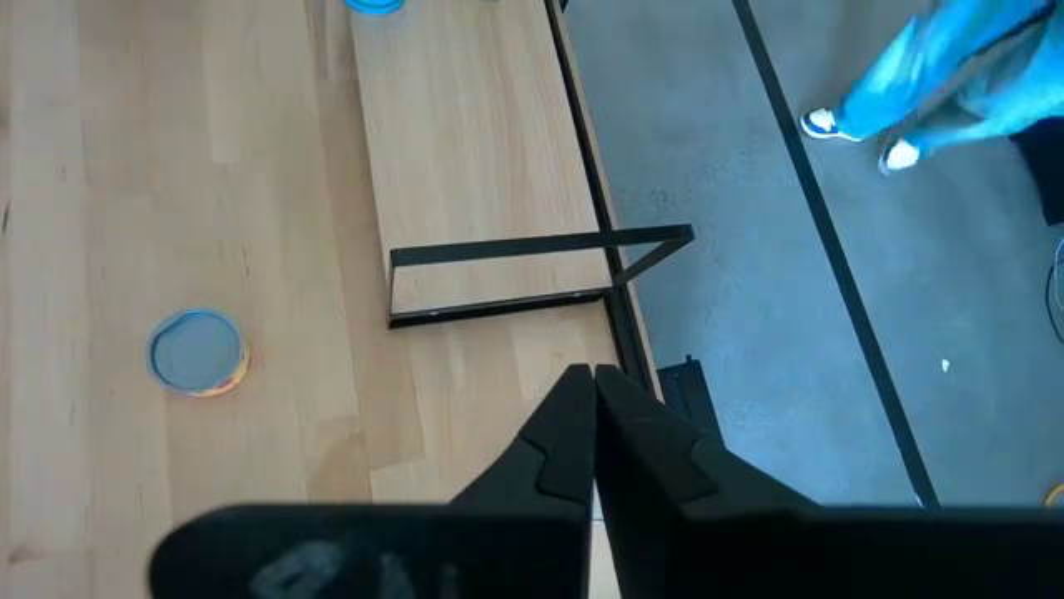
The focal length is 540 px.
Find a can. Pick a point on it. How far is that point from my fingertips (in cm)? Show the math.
Where the fingertips would meet: at (583, 387), depth: about 10.9 cm
Can: at (197, 348), depth: about 40.2 cm
Forward = object depth - fingertip depth = 40.2 - 10.9 = 29.3 cm
Right of the fingertips: about -26.2 cm
Down from the fingertips: about 2.1 cm
Straight-line distance = sqrt(forward^2 + right^2 + down^2) = sqrt(29.3^2 + (-26.2)^2 + 2.1^2) = 39.4 cm
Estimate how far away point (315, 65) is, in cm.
52.2
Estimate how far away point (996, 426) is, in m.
1.731
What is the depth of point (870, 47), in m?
2.118
